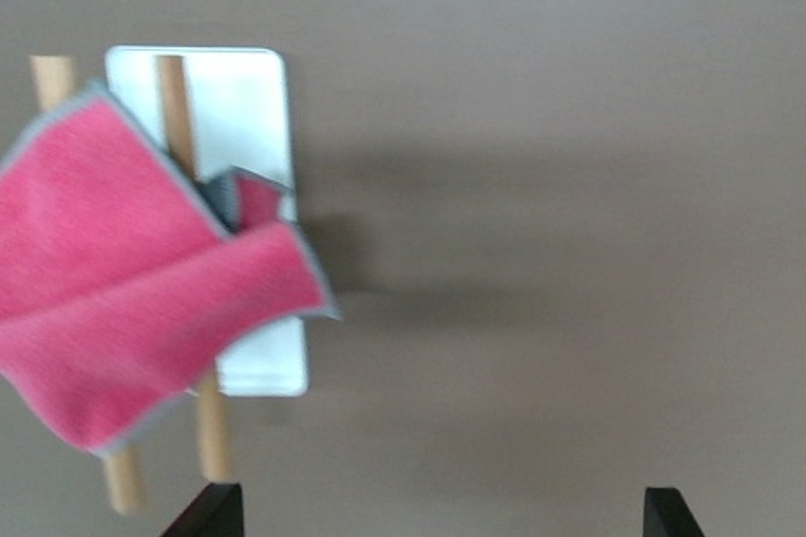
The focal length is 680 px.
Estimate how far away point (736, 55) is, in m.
0.43
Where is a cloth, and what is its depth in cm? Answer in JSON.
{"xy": [93, 280], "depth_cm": 32.0}
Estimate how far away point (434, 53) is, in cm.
42.8
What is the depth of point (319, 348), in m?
0.49
